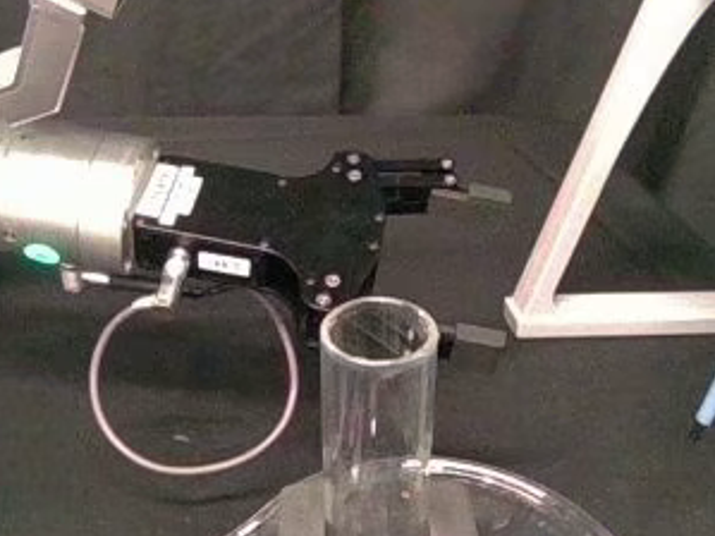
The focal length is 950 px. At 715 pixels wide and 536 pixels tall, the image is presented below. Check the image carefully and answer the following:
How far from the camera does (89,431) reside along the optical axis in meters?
0.43

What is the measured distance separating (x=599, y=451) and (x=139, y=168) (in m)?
0.25

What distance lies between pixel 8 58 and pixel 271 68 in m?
0.47

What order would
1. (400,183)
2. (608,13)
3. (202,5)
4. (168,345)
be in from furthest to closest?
(608,13)
(202,5)
(168,345)
(400,183)

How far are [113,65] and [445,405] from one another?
453 mm

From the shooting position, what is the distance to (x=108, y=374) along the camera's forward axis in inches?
18.38

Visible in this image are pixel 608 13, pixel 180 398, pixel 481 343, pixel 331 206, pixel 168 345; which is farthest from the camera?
pixel 608 13

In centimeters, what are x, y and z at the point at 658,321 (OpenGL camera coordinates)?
(16.9, -3.0, -54.3)

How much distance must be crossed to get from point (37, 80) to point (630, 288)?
0.40 m

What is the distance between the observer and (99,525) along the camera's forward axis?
37.9cm

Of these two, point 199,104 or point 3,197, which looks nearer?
point 3,197

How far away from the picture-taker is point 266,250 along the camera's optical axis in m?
0.36

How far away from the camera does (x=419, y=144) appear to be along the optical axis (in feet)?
2.54

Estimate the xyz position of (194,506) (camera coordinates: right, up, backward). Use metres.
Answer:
(-0.068, -0.099, -0.393)

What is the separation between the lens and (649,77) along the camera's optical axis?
1.499 feet

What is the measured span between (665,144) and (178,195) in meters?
0.66

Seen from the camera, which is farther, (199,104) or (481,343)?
(199,104)

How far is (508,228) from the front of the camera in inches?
25.69

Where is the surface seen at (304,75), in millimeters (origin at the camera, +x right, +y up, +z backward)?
(-46, 166, -801)

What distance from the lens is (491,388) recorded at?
0.49 meters

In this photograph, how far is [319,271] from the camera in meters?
0.36

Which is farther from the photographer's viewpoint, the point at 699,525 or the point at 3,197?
the point at 699,525

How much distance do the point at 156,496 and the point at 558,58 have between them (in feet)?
1.92
